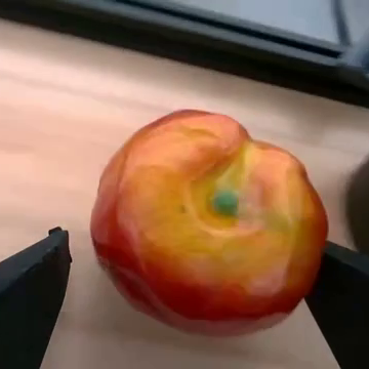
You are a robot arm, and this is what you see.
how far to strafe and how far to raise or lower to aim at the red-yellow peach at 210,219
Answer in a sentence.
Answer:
The offset is 0.1 centimeters to the right and 2.4 centimeters up.
